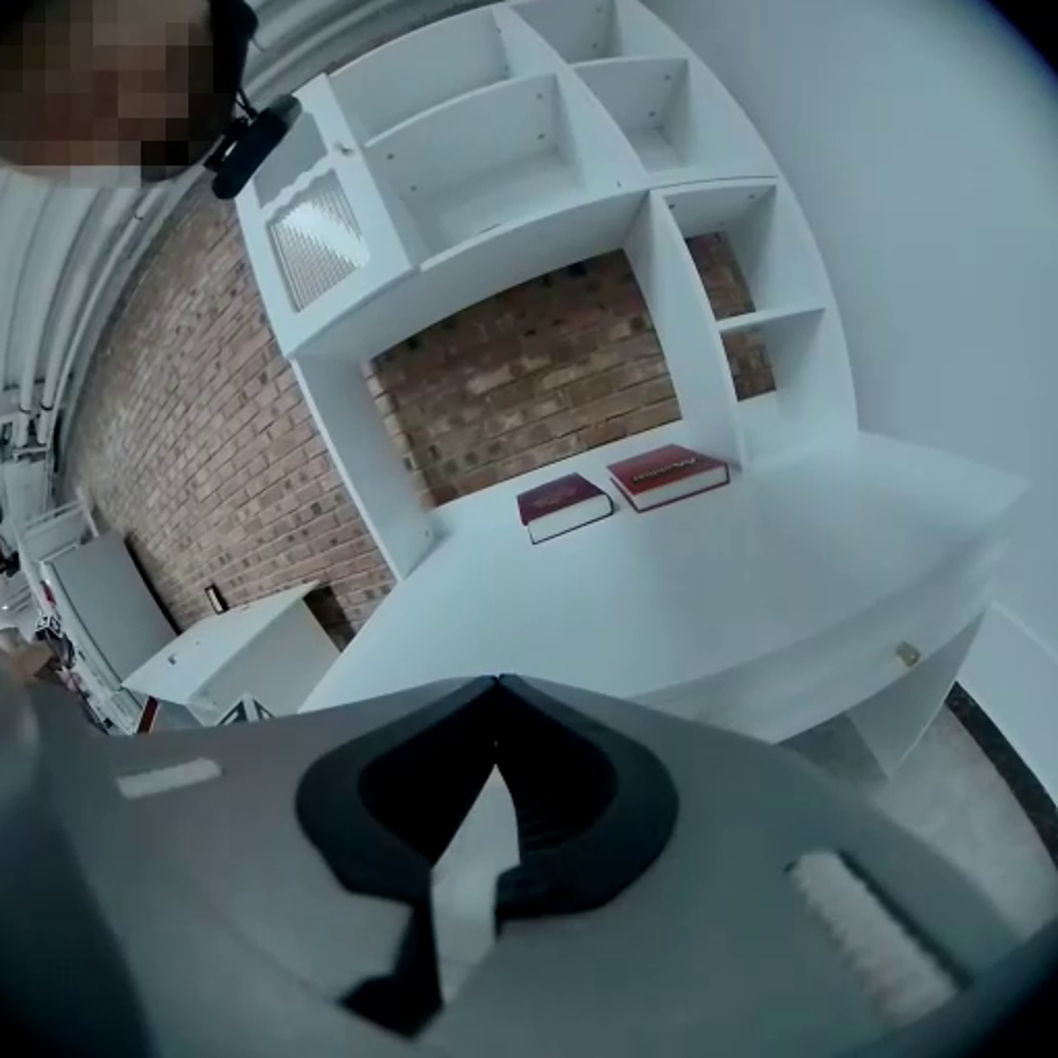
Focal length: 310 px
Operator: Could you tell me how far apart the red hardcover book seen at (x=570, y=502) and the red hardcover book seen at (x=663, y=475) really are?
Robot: 0.174 m.
